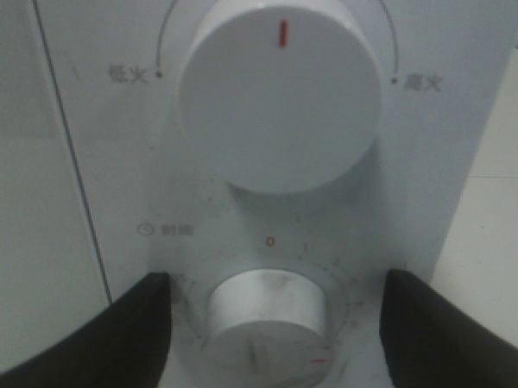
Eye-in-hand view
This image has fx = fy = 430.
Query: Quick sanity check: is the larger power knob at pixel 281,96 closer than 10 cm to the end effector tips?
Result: Yes
